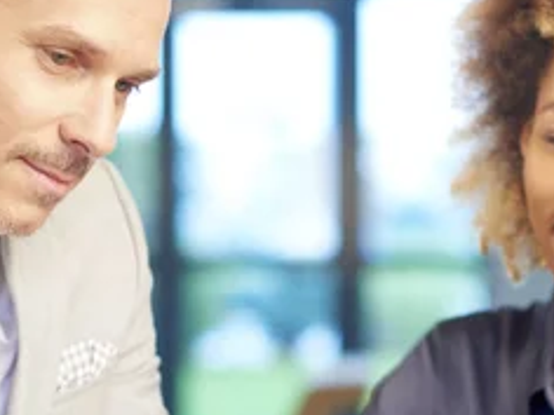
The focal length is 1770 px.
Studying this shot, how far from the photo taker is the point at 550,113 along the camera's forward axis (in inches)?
74.8

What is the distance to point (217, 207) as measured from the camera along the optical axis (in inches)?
389

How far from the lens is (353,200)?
387 inches

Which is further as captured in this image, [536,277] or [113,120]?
[536,277]

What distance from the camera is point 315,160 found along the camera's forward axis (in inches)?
387

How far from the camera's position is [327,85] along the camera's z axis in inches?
384

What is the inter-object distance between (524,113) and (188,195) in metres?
7.79

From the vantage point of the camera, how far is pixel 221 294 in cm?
986

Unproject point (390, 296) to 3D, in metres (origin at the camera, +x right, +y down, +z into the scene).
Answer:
(0.62, 0.49, 9.81)

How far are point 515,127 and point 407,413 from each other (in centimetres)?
36

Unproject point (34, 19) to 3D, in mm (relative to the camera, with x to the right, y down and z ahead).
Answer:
(-226, -175, 1648)

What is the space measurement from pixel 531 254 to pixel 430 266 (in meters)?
7.71

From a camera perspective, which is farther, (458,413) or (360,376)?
(360,376)

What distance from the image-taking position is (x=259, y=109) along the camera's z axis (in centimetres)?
982

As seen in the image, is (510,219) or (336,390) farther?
(336,390)

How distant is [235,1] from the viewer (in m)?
9.69

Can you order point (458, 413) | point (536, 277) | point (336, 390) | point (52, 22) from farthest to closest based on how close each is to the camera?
1. point (536, 277)
2. point (336, 390)
3. point (458, 413)
4. point (52, 22)

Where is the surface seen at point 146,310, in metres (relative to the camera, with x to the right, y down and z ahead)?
(-0.15, 0.12, 2.03)

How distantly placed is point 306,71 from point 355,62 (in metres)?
0.27

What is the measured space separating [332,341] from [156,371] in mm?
7850

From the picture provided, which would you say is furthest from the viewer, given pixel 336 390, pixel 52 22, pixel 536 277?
pixel 536 277

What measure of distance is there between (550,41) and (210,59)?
782 cm

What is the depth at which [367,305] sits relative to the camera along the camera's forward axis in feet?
32.3
